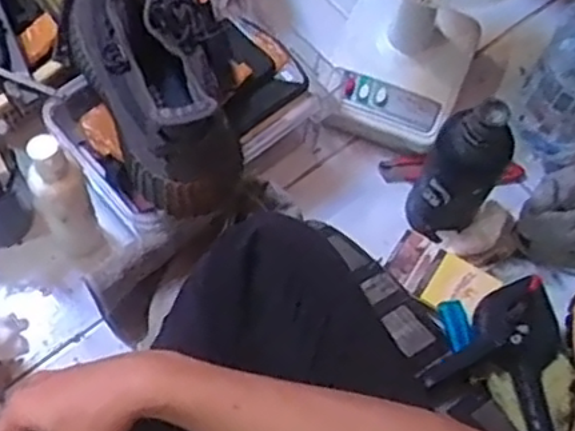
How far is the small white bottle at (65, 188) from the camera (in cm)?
69.7
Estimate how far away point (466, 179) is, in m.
0.665
